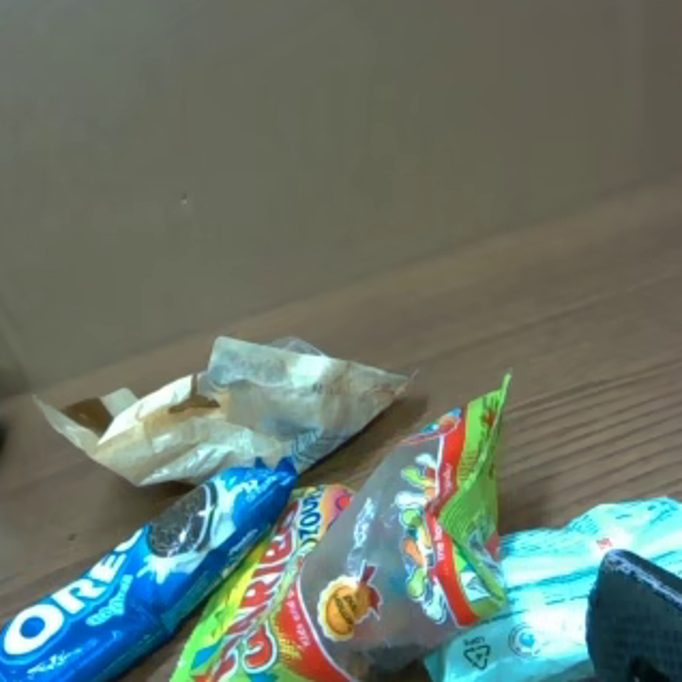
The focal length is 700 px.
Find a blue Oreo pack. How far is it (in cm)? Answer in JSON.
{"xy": [80, 635], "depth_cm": 31.0}
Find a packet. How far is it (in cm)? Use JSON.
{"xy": [363, 588], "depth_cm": 24.8}
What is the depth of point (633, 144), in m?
0.62
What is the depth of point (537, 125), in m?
0.61
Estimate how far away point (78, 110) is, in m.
0.56
